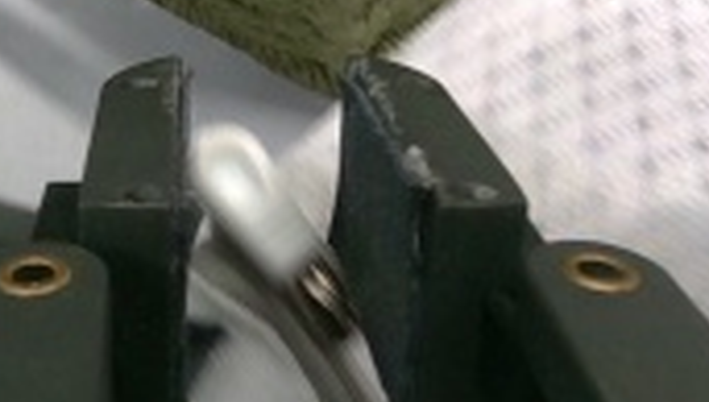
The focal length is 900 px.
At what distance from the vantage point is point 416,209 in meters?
0.074

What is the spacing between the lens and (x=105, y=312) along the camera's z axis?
6.2cm

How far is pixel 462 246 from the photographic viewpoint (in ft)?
0.242

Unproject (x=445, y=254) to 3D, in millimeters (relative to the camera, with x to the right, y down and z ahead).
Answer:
(7, 4, 74)

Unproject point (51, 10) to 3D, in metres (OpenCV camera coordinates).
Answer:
(-0.077, -0.048, 0.218)

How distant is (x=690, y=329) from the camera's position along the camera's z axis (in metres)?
0.066

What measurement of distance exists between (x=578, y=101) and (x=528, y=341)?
60 millimetres

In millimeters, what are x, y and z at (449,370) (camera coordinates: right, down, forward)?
(7, 14, 78)

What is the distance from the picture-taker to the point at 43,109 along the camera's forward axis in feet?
0.662

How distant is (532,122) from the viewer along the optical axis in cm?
12.2

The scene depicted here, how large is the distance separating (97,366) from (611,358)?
33 millimetres

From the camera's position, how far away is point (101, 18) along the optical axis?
0.215m

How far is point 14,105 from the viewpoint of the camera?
0.669 feet

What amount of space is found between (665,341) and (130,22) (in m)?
0.175

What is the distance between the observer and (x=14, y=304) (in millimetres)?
62
